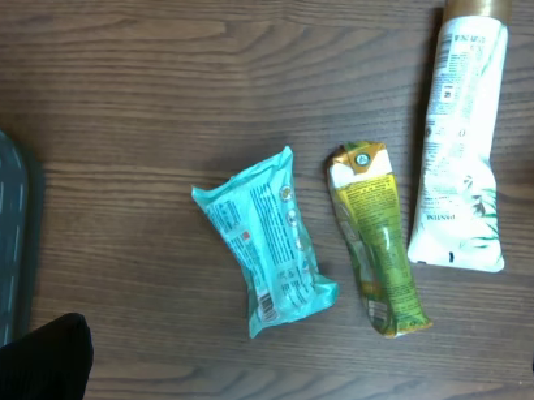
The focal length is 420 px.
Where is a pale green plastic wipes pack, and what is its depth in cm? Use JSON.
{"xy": [249, 207], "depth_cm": 31.6}
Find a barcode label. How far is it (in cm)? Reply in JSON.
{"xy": [267, 305], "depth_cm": 31.9}
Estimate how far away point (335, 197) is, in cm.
30.9
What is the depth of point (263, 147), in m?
0.35
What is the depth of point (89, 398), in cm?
35.1
